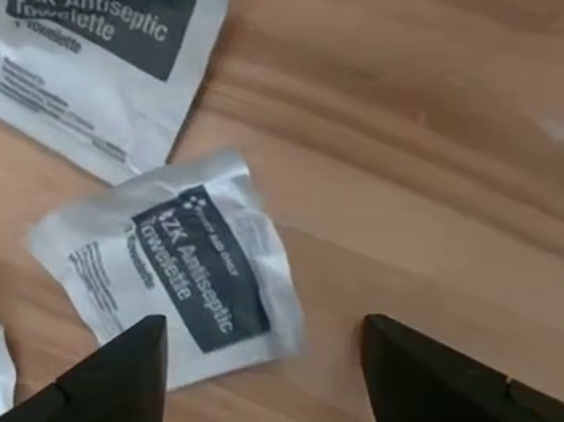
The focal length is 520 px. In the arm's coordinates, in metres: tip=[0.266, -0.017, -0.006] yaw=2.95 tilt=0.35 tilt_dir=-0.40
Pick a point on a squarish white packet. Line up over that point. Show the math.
Squarish white packet: at (174, 269)
Going straight down, the gripper lands at: (276, 333)
Gap right in the image ~ -0.023 m
Gap up in the image ~ 0.013 m
Image right, in the arm's axes = (cos(yaw), sin(yaw)) = (cos(2.95), sin(2.95)) = (-0.982, 0.190)
Image up, in the arm's axes = (-sin(yaw), cos(yaw)) = (-0.190, -0.982)
Move = gap right * image right + gap up * image up = -0.023 * (-0.982, 0.190) + 0.013 * (-0.190, -0.982) = (0.020, -0.017) m
Target = tip + move = (0.266, -0.017) + (0.020, -0.017) = (0.286, -0.034) m
Distance to move = sqrt(0.020**2 + (-0.017)**2) = 0.026 m
Lined up to begin with (within 0.02 m)? 0.026 >= 0.02, so no
